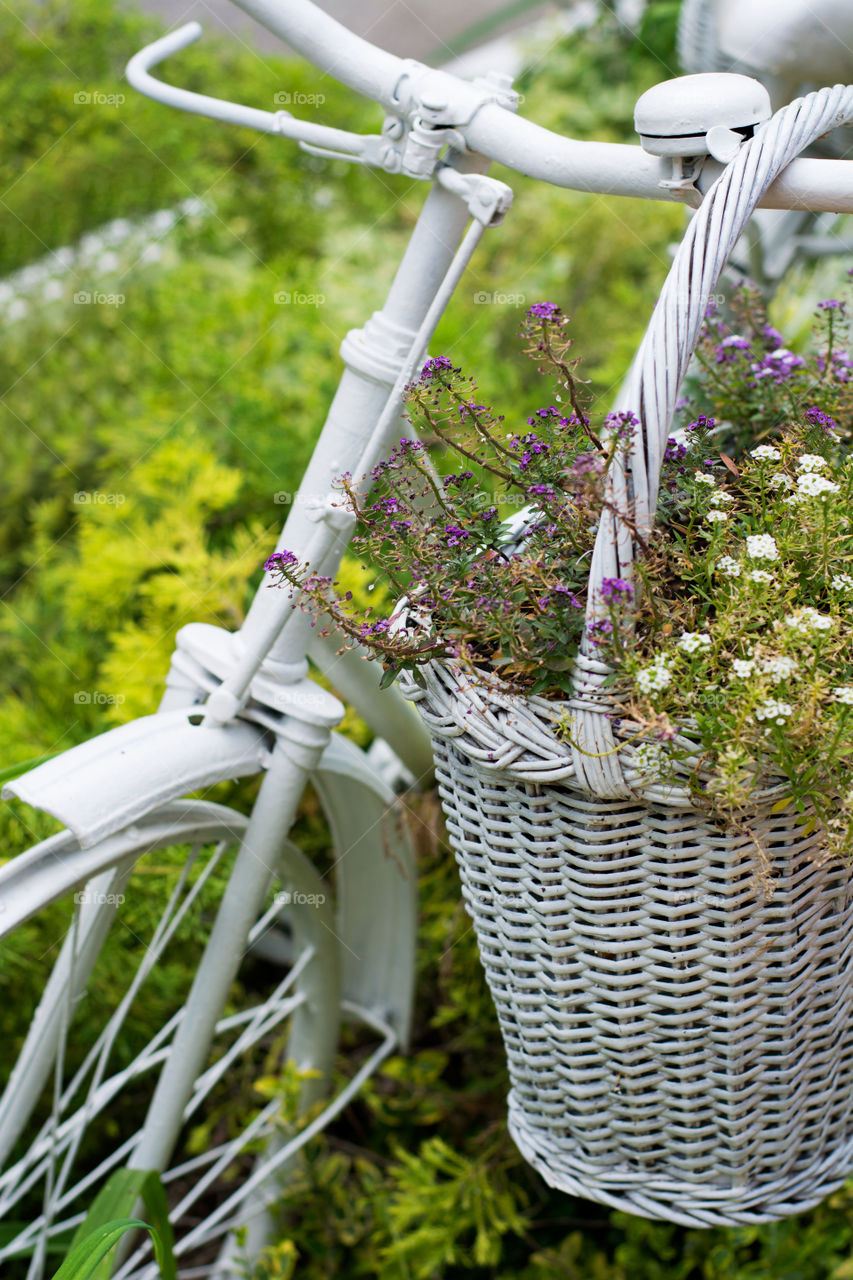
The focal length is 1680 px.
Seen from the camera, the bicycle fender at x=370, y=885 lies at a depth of 82 cm.
